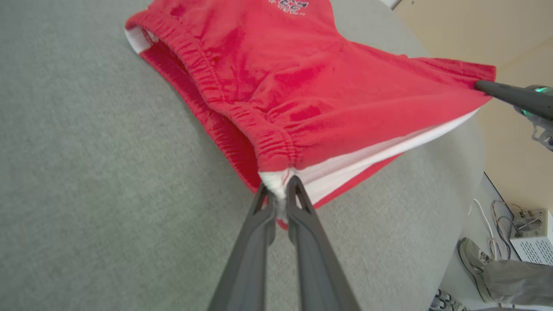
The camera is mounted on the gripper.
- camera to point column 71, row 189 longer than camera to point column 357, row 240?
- No.
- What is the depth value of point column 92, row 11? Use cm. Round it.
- 17 centimeters.
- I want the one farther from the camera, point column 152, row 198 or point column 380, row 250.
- Point column 380, row 250.
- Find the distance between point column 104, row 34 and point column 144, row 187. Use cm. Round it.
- 13 centimeters.
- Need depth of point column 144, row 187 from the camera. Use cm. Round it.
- 13 centimeters.
